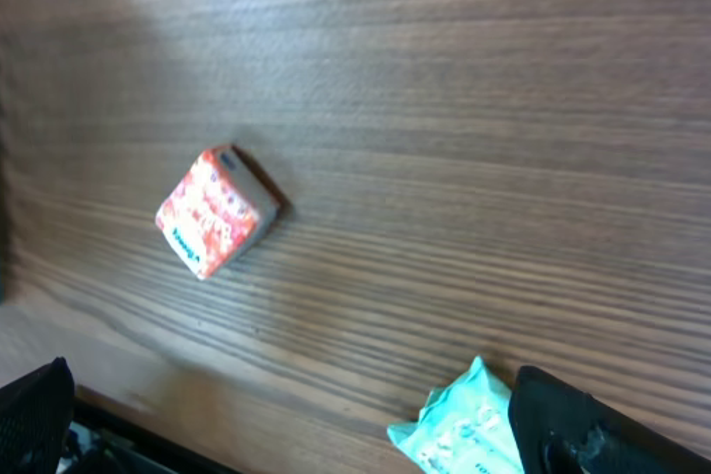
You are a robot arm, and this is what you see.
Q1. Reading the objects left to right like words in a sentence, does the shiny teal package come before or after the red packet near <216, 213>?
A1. After.

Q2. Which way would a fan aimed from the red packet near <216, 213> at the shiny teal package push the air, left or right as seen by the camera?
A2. Right.

